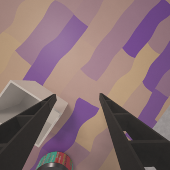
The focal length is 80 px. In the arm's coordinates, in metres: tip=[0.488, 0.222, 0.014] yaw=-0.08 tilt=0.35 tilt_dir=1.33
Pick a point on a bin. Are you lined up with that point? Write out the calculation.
Bin: at (24, 100)
Going straight down, the gripper lands at: (78, 91)
Error right in the picture: about -0.126 m
Error up in the picture: about -0.019 m
Picture right, in the arm's axes = (cos(yaw), sin(yaw)) = (cos(-0.08), sin(-0.08)) = (0.997, -0.080)
Picture up, in the arm's axes = (-sin(yaw), cos(yaw)) = (0.080, 0.997)
Move = error right * picture right + error up * picture up = -0.126 * (0.997, -0.080) + (-0.019) * (0.080, 0.997) = (-0.127, -0.009) m
Goal = tip + move = (0.488, 0.222) + (-0.127, -0.009) = (0.361, 0.213) m
Length of the move = sqrt((-0.127)^2 + (-0.009)^2) = 0.127 m
Lined up (within 0.02 m)? 0.127 >= 0.02, so no
